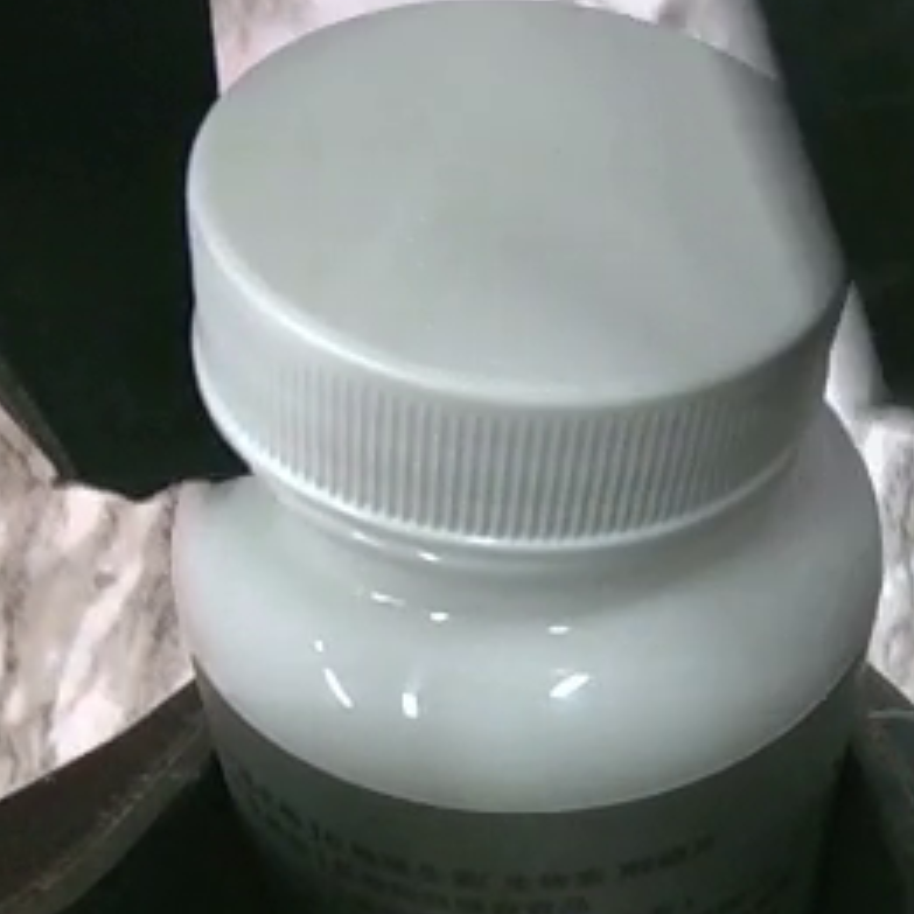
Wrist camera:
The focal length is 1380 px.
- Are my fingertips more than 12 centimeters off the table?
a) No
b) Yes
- b
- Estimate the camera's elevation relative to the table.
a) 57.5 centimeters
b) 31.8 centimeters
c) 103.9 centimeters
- b
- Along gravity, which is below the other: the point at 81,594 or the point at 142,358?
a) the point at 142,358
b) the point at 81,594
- b
